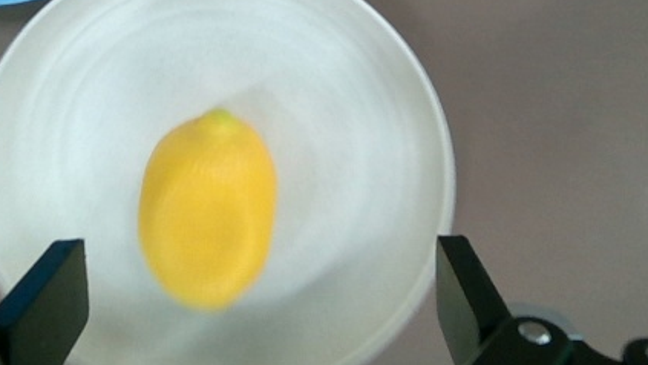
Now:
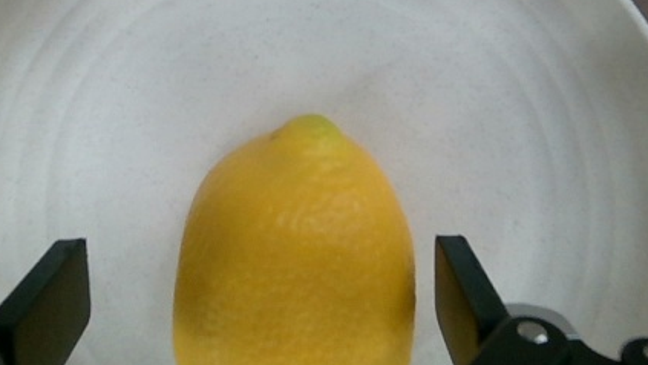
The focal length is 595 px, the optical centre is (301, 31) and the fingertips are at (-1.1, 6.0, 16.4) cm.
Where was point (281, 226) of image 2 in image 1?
[195, 172]
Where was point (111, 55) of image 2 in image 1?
[100, 65]
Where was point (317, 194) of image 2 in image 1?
[216, 155]
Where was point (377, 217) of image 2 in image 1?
[256, 167]
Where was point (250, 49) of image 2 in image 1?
[189, 63]
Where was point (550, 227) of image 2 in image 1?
[373, 176]
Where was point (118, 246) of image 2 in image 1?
[105, 185]
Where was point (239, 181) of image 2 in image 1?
[175, 147]
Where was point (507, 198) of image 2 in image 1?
[347, 158]
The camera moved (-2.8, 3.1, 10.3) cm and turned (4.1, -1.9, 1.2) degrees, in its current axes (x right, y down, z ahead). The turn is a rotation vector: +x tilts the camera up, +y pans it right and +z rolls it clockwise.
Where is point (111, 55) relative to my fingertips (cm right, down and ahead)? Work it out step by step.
Same point in image 1: (100, 65)
Lens distortion: small
With the camera's turn undone = (100, 65) rotated by (-4.1, 1.9, -1.2) degrees = (122, 111)
Disparity in y = 111 − 55 = 56 px
Pixels from centre = 111 − 31 = 80 px
Depth = (focal length × move down − pixels from centre × move ahead) / disparity = (595 × 3.1 − 80 × 10.3) / 56 = (1844.5 − 824) / 56 = 1020.5 / 56 = 18.2 cm
Right of the camera = (x − centre x) × depth / focal length = (111 − 301) × 18.2 / 595 = -5.8 cm
Down from the camera = (y − centre y) × depth / focal length = (55 − 31) × 18.2 / 595 = 0.7 cm
From the fingertips = (right, down, depth) − fingertips = (-5.8, 0.7, 18.2) − (-1.1, 6.0, 16.4) = (-4.7, -5.3, 1.8) cm
Between the fingers? no
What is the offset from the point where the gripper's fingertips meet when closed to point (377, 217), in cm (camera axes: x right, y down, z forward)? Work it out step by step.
Same point in image 1: (256, 167)
Lens distortion: small
With the camera's turn undone = (256, 167) rotated by (-4.1, 1.9, -1.2) degrees = (278, 213)
Disparity in x = 278 − 377 = -99 px
Pixels from centre = 278 − 301 = -23 px
Depth = (focal length × move right − pixels from centre × move ahead) / disparity = (595 × (-2.8) − (-23) × 10.3) / (-99) = (-1666 − (-236.9)) / (-99) = -1429.1 / (-99) = 14.4 cm
Right of the camera = (x − centre x) × depth / focal length = (377 − 301) × 14.4 / 595 = 1.8 cm
Down from the camera = (y − centre y) × depth / focal length = (217 − 31) × 14.4 / 595 = 4.5 cm
From the fingertips = (right, down, depth) − fingertips = (1.8, 4.5, 14.4) − (-1.1, 6.0, 16.4) = (2.9, -1.5, -2.0) cm
Between the fingers? maybe
